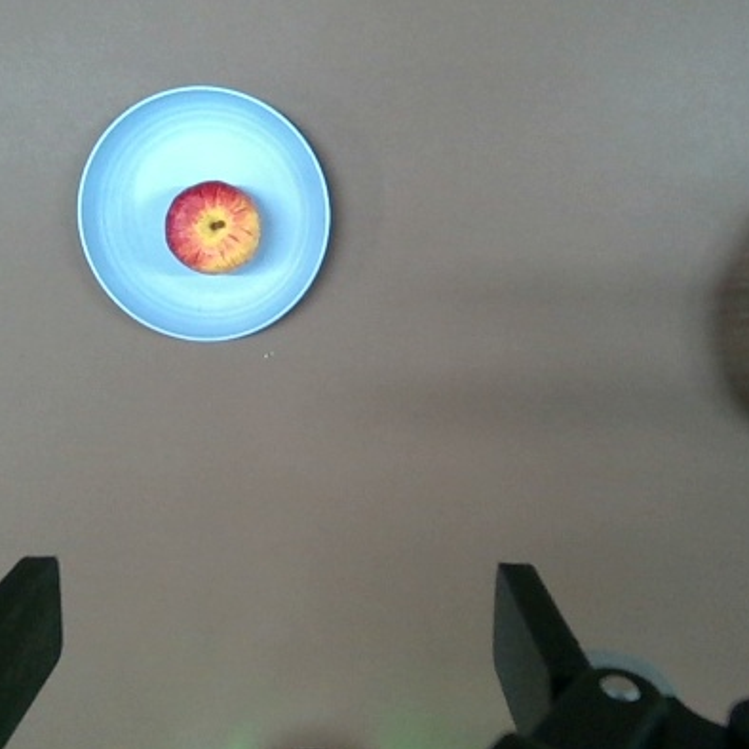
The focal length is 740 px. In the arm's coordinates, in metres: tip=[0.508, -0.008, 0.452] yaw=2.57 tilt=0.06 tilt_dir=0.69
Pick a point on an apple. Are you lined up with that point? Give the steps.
Apple: pixel (211, 215)
Going straight down, the gripper lands at: (324, 320)
Offset right in the picture: about -0.079 m
Offset up in the picture: about 0.087 m
Picture right, in the arm's axes = (cos(yaw), sin(yaw)) = (cos(2.57), sin(2.57)) = (-0.841, 0.541)
Picture up, in the arm's axes = (-sin(yaw), cos(yaw)) = (-0.541, -0.841)
Move = offset right * picture right + offset up * picture up = -0.079 * (-0.841, 0.541) + 0.087 * (-0.541, -0.841) = (0.019, -0.116) m
New position = tip + move = (0.508, -0.008) + (0.019, -0.116) = (0.527, -0.124) m
Distance to move = sqrt(0.019^2 + (-0.116)^2) = 0.118 m
Lined up (within 0.02 m)? 0.118 >= 0.02, so no
